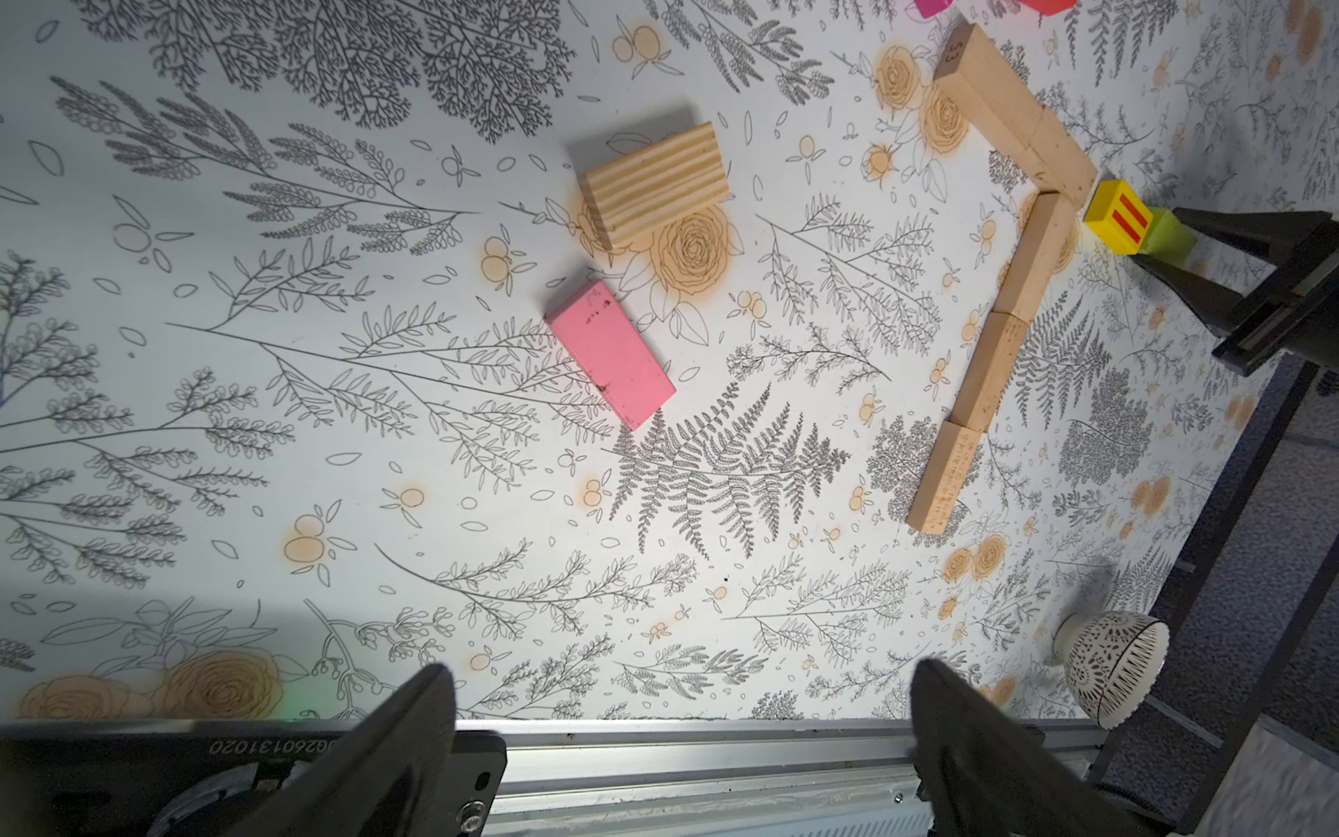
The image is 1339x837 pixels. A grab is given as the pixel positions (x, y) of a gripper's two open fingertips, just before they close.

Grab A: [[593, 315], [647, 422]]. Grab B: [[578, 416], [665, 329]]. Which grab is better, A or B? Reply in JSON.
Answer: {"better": "B", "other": "finger_hits_object"}

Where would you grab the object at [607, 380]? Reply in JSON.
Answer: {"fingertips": [[567, 392], [651, 317]]}

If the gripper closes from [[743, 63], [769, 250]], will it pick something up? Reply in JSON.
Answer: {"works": false, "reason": "misses"}

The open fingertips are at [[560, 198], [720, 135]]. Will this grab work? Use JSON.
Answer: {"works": true}

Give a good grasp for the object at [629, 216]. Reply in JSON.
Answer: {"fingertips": [[630, 121], [672, 250]]}

